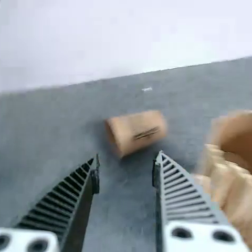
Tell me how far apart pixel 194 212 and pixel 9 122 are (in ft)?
1.46

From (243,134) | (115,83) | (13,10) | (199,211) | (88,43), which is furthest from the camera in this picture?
(115,83)

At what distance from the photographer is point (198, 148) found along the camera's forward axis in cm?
41.5

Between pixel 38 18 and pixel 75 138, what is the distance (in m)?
0.21

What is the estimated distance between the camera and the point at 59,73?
47.8 centimetres

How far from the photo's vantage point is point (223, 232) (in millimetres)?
78

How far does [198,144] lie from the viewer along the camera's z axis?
0.42 metres

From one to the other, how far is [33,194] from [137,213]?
168mm

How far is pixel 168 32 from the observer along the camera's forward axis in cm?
44.0

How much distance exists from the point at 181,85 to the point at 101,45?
0.18m

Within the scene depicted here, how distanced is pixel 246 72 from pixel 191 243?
50.2 centimetres

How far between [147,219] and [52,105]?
279mm

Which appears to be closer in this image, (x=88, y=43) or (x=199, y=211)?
(x=199, y=211)

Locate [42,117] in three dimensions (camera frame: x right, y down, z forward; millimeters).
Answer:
(-164, -16, 456)

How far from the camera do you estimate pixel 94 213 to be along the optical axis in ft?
1.18

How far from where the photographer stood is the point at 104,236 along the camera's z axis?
340 mm

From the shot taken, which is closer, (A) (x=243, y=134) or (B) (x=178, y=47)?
(A) (x=243, y=134)

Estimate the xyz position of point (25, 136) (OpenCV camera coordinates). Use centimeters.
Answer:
(-18.8, 2.0, 43.3)

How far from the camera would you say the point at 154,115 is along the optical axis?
15.53 inches

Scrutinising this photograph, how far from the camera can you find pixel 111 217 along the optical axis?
1.162ft

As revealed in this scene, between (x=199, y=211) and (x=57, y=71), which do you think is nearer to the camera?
(x=199, y=211)

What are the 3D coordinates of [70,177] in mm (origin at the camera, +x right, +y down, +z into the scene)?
(-26, 24, 112)

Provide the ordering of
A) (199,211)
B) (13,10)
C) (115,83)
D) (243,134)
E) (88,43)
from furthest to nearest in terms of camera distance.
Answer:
(115,83)
(88,43)
(13,10)
(243,134)
(199,211)
